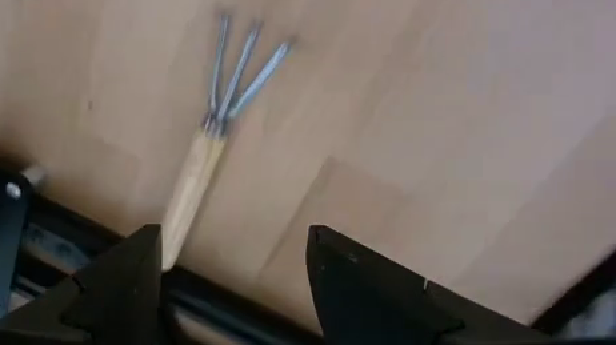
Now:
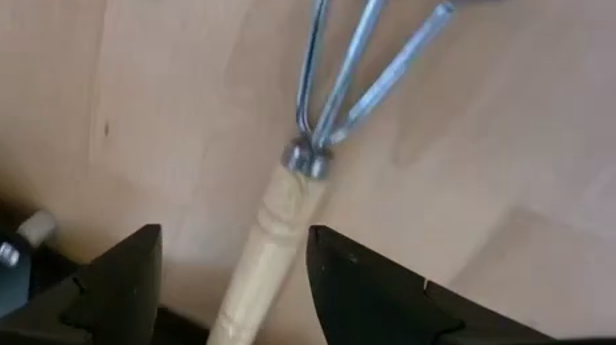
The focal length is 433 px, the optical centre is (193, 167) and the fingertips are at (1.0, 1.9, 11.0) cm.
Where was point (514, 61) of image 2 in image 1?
[322, 76]
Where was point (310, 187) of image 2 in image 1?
[214, 145]
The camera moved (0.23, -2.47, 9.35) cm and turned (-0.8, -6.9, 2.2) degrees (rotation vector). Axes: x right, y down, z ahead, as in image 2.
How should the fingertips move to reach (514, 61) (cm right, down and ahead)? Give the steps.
In image 1: (322, 76)
Lens distortion: small
Without the rotation = (322, 76) rotated by (0.8, 6.9, -2.2) degrees = (378, 59)
Shift in x = 378 - 514 = -136 px
Pixels from centre = 378 - 193 = 185 px
Depth = (focal length * move right - pixels from centre * move ahead) / shift = (433 * 0.23 - 185 * 9.35) / (-136) = (99.59 - 1729.75) / (-136) = -1630.16 / (-136) = 12.0 cm
Right of the camera = (x - centre x) * depth / focal length = (514 - 193) * 12.0 / 433 = 8.9 cm
Down from the camera = (y - centre y) * depth / focal length = (61 - 167) * 12.0 / 433 = -2.9 cm
Offset = (right, down, depth) - fingertips = (8.9, -2.9, 12.0) - (1.0, 1.9, 11.0) = (7.9, -4.8, 1.0) cm
Between the fingers? no
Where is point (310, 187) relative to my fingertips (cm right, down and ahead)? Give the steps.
In image 1: (214, 145)
Lens distortion: small
Without the rotation = (214, 145) rotated by (0.8, 6.9, -2.2) degrees = (266, 137)
Shift in y = 137 - 187 = -50 px
Pixels from centre = 137 - 167 = -30 px
Depth = (focal length * move down - pixels from centre * move ahead) / shift = (433 * (-2.47) - (-30) * 9.35) / (-50) = (-1069.51 - (-280.5)) / (-50) = -789.01 / (-50) = 15.8 cm
Right of the camera = (x - centre x) * depth / focal length = (310 - 193) * 15.8 / 433 = 4.3 cm
Down from the camera = (y - centre y) * depth / focal length = (187 - 167) * 15.8 / 433 = 0.7 cm
Offset = (right, down, depth) - fingertips = (4.3, 0.7, 15.8) - (1.0, 1.9, 11.0) = (3.3, -1.2, 4.8) cm
Between the fingers? no
